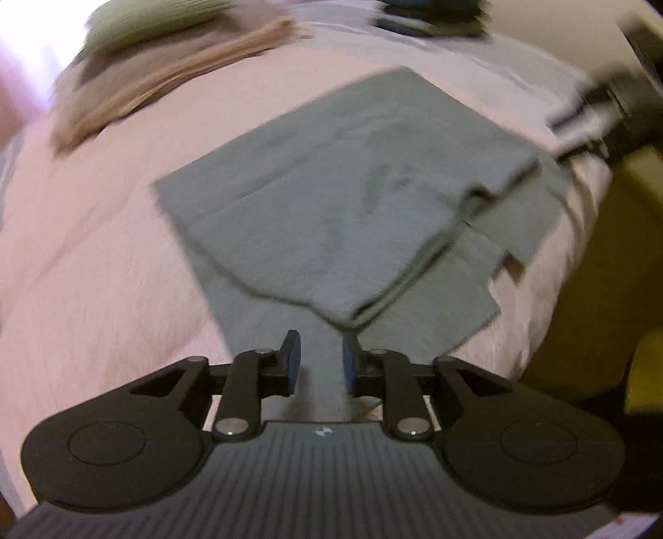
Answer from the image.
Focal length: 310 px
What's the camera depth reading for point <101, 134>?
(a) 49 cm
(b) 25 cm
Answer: (a) 49 cm
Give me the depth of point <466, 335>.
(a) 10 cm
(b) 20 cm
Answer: (b) 20 cm
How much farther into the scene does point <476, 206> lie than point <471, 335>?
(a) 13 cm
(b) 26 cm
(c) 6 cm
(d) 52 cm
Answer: (c) 6 cm
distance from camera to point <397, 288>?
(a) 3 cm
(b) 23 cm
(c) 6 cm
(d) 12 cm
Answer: (b) 23 cm
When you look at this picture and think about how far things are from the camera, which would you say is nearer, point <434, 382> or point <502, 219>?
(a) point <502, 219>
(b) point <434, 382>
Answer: (b) point <434, 382>
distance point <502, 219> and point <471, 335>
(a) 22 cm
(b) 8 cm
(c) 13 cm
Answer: (c) 13 cm
